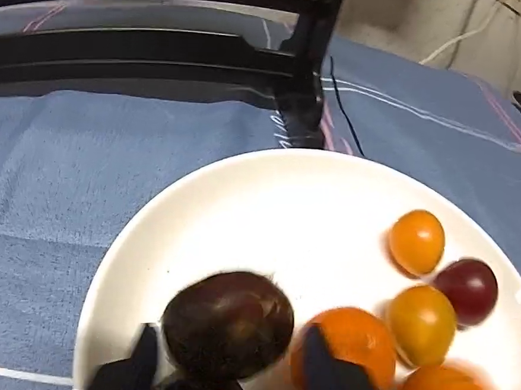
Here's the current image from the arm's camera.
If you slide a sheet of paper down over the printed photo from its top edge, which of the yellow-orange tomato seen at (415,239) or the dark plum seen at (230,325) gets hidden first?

The yellow-orange tomato.

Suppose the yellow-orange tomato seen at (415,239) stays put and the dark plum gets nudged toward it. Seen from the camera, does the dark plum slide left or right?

Right.

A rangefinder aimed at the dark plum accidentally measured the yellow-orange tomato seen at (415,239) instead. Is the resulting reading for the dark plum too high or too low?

Too high.

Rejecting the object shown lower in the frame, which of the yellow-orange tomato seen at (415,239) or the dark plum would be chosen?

The yellow-orange tomato.

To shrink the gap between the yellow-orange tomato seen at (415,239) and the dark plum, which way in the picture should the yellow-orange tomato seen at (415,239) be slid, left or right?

Left.

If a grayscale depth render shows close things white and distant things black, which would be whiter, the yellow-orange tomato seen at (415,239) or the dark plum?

The dark plum.

